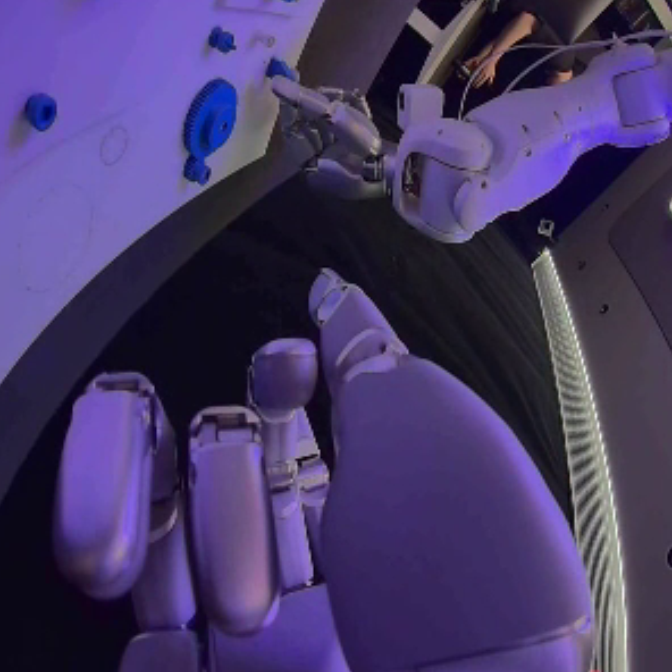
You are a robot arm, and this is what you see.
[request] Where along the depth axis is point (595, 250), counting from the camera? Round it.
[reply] It's roughly 6 ft from the lens.
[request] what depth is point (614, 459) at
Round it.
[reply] 3 ft.
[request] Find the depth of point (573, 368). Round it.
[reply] It's about 5 ft away.
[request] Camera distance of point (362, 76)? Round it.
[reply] The depth is 2 ft.
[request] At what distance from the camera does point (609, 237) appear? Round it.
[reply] Its depth is about 6 ft.
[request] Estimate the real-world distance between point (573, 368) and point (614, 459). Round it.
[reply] Somewhere around 2 ft.
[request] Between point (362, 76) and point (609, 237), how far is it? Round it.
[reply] Around 8 ft, point to point.
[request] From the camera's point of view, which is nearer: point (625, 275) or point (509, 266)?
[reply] Point (625, 275) is closer to the camera.
